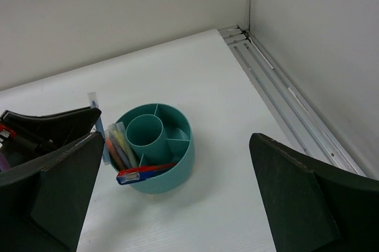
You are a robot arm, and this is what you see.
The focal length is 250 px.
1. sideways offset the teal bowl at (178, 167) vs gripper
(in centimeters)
right by 0.5 cm
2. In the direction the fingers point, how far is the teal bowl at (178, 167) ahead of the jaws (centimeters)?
approx. 9.7 cm
